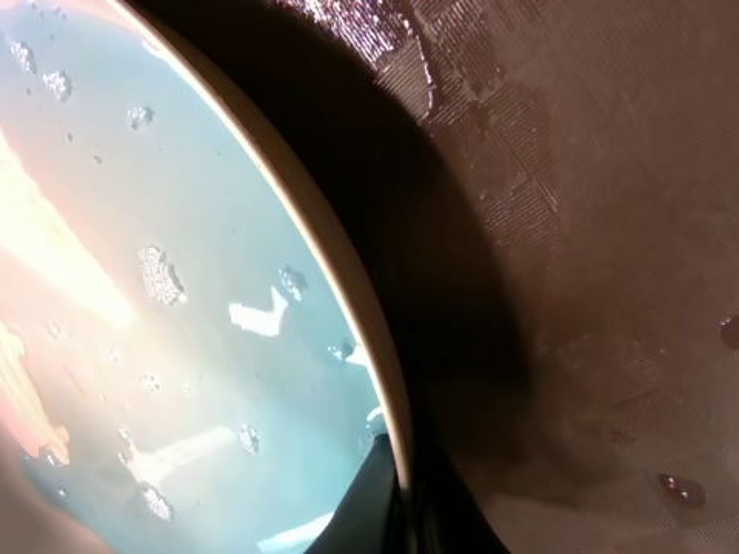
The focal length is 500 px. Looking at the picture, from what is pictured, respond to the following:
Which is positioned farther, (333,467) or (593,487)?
(333,467)

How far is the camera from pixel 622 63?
5.9 cm

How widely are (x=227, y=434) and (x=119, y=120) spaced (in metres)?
0.069

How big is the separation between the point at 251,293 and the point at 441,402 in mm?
40

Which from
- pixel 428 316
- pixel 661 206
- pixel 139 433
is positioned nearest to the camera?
pixel 661 206

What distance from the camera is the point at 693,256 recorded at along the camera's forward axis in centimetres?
6.3

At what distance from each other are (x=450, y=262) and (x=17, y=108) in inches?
3.76

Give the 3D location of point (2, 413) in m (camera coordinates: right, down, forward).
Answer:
(-0.114, 0.043, 0.165)

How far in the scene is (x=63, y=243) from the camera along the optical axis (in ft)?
0.386

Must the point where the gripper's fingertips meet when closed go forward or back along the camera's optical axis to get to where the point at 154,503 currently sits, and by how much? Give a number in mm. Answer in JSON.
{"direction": "forward", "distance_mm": 47}

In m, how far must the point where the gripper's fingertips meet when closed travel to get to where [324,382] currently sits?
0.022

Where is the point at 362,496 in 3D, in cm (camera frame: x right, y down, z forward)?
(-0.1, 3.0, 6.9)

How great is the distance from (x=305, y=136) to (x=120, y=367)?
7.8 centimetres

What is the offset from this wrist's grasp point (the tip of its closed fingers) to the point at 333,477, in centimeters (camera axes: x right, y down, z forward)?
(-1.5, 0.7, 0.9)

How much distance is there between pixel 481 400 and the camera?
86 millimetres

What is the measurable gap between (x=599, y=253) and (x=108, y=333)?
0.358 feet

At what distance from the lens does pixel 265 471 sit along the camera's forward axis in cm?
11.3

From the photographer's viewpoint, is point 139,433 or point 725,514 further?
point 139,433

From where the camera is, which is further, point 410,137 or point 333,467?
point 333,467

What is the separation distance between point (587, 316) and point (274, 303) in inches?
2.13

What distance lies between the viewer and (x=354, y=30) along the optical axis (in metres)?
0.073

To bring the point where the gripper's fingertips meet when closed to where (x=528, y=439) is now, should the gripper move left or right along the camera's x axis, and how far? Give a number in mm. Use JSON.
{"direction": "right", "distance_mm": 20}

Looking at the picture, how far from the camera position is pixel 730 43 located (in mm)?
53

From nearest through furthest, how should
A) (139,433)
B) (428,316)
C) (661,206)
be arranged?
(661,206), (428,316), (139,433)

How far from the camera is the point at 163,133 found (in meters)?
0.091

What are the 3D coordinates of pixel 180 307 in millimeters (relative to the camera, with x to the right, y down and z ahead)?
(-39, 6, 107)

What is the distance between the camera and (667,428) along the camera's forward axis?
0.072 metres
